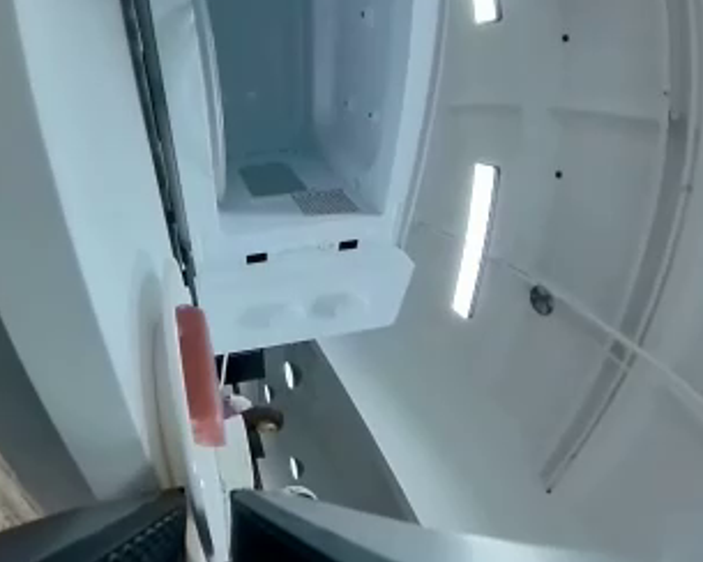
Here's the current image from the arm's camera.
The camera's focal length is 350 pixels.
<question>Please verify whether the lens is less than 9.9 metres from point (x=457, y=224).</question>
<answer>yes</answer>
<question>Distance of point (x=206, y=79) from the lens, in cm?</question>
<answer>approximately 22.8 centimetres</answer>
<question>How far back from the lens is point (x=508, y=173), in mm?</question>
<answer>approximately 3511 millimetres</answer>
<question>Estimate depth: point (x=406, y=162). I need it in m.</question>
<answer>approximately 0.360 metres</answer>
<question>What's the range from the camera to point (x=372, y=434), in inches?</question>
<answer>approximately 132.1 inches</answer>
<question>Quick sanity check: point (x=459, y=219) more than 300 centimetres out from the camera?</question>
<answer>yes</answer>
